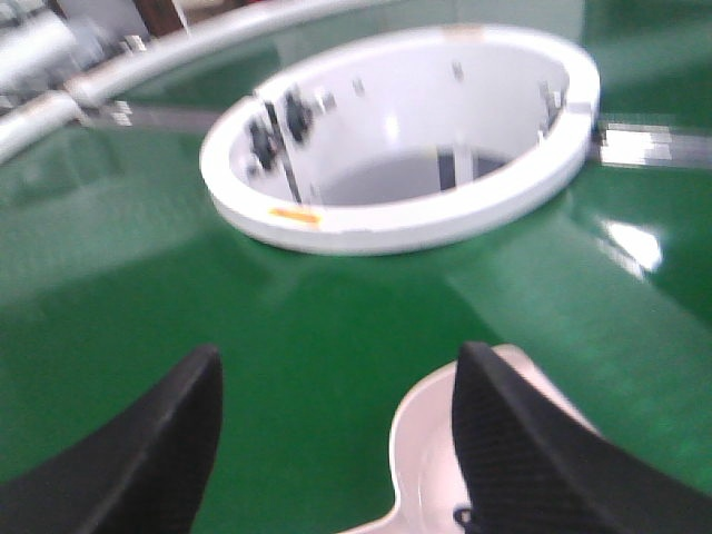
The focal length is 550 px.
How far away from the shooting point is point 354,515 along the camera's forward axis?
0.392m

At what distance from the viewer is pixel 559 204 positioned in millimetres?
633

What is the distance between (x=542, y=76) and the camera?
900mm

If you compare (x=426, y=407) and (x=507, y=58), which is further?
(x=507, y=58)

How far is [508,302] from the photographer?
52.5 centimetres

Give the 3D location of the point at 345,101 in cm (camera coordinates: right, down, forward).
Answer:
(1.2, -28.2, 108.9)

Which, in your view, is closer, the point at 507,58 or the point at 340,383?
the point at 340,383

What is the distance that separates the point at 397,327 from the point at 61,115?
98.9 cm

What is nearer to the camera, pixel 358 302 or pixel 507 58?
pixel 358 302

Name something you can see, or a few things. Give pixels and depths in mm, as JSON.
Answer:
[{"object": "dustpan", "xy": [424, 445], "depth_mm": 408}]

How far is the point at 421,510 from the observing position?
15.04 inches

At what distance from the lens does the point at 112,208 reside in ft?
2.717

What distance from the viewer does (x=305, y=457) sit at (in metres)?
0.433

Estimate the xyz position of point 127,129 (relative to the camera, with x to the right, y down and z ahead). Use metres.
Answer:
(-0.412, -0.223, 1.078)

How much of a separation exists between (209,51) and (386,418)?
3.968ft

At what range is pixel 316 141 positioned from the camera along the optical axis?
3.536 ft

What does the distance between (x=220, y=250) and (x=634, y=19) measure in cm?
89.0

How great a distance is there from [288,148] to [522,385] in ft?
3.140
